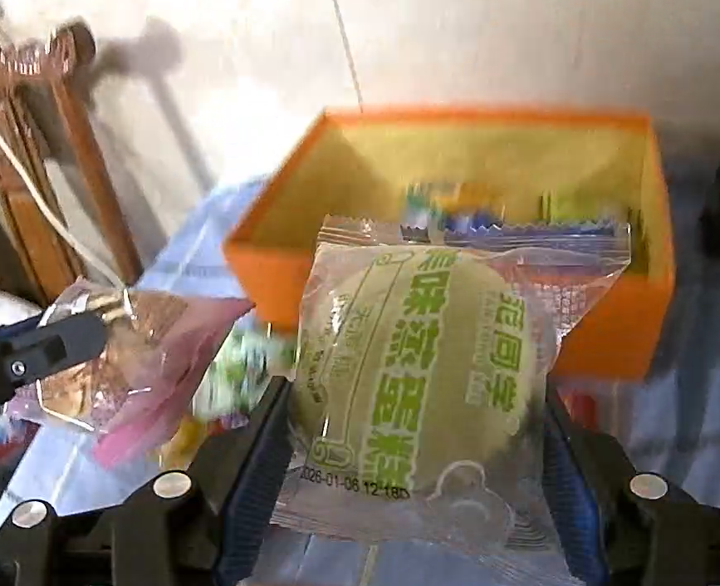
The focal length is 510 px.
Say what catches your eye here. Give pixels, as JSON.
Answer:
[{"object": "clear-wrapped green cake packet", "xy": [423, 381]}]

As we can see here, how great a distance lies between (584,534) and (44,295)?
0.991 m

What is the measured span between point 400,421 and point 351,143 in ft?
1.546

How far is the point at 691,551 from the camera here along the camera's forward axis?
5.6 centimetres

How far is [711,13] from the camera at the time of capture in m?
0.314

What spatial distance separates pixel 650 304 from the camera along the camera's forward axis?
284 millimetres

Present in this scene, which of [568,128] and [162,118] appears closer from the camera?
[568,128]

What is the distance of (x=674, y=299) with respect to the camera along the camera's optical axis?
38.8 centimetres

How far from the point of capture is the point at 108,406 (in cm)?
18.1

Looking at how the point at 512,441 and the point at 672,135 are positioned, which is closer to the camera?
the point at 512,441

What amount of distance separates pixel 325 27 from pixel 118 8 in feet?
1.009

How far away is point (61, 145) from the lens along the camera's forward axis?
0.797m

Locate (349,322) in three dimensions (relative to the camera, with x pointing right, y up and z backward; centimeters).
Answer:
(-0.2, -0.7, -11.5)

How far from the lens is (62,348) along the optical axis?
0.561ft

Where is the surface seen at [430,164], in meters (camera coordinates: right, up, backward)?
(0.073, 0.135, -0.523)

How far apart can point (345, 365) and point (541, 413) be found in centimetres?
4.4

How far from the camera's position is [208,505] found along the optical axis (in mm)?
78

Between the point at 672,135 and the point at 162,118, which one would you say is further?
the point at 162,118
